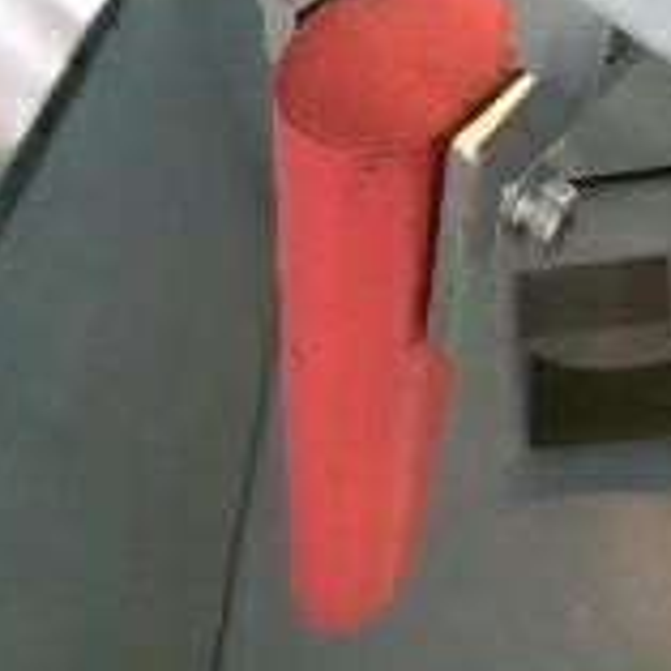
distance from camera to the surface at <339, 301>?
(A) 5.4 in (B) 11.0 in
(A) 5.4 in

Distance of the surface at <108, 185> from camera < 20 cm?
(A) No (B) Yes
(A) No

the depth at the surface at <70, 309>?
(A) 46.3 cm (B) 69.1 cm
(A) 46.3 cm

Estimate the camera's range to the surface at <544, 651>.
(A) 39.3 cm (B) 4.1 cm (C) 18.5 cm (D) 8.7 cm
(A) 39.3 cm

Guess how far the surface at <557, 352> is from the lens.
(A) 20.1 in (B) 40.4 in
(A) 20.1 in

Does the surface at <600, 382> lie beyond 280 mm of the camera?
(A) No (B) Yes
(B) Yes

